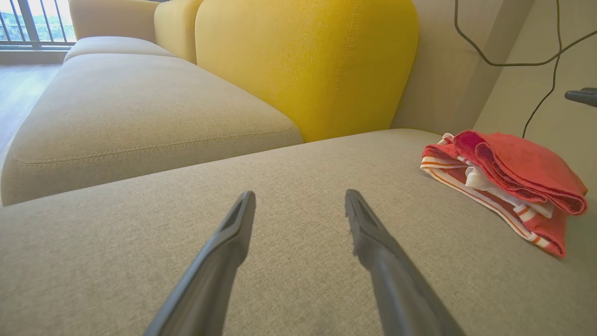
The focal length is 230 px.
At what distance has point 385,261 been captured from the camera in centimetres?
6.8

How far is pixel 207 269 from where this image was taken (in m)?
0.066

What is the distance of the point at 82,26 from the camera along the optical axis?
6.027ft

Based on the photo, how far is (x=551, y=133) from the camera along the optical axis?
0.591 metres

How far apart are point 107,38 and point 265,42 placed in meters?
1.634

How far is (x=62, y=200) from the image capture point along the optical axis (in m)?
0.204

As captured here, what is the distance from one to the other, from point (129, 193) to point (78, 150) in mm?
219

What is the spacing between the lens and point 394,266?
0.066 m

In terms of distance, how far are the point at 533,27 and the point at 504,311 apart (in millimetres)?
830

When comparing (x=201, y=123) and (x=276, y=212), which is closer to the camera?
(x=276, y=212)

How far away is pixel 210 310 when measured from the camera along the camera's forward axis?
2.36 inches

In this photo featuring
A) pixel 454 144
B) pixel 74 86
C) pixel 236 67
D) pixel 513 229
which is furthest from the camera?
pixel 236 67

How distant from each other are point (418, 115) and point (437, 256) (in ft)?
2.049

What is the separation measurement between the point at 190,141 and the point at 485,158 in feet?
1.492

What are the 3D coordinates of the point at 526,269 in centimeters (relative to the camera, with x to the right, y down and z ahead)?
(19.9, 8.0, 18.9)

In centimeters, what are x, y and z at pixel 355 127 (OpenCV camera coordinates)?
(15.9, -14.3, 63.8)

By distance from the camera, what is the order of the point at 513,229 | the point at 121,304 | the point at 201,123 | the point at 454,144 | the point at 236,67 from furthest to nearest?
the point at 236,67 > the point at 201,123 > the point at 454,144 > the point at 513,229 > the point at 121,304

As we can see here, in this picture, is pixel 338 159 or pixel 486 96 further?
pixel 486 96

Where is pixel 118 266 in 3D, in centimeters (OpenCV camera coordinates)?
(-11.6, 5.7, 14.3)

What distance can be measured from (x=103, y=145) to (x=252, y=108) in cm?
31.9

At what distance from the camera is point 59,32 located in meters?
2.440

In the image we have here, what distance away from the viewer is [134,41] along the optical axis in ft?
5.374

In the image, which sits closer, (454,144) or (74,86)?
(454,144)
